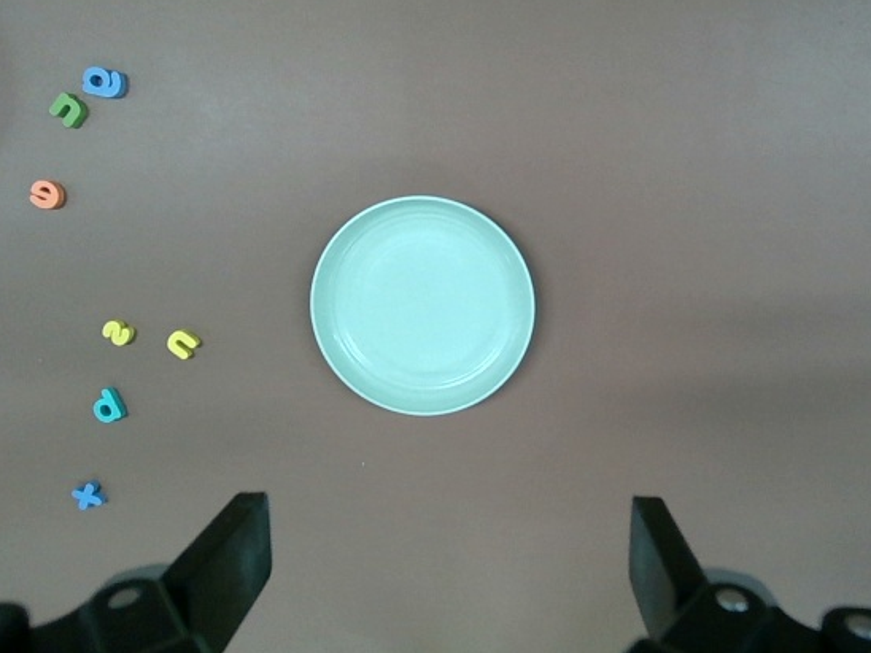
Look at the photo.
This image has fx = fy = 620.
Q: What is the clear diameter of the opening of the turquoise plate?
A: About 188 millimeters.
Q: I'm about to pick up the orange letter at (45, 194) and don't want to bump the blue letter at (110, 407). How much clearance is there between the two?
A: About 173 millimeters.
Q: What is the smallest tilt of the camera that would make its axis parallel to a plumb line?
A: About 15°.
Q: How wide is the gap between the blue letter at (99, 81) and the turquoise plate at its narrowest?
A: About 225 millimeters.
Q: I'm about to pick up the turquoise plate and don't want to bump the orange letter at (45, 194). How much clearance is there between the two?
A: About 244 millimeters.
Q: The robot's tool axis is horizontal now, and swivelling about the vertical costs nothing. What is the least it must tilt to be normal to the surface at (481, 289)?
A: About 88°.
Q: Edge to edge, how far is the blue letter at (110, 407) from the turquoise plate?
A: About 212 millimeters.
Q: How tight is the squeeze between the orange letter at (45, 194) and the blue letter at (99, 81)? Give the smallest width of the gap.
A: About 87 millimeters.
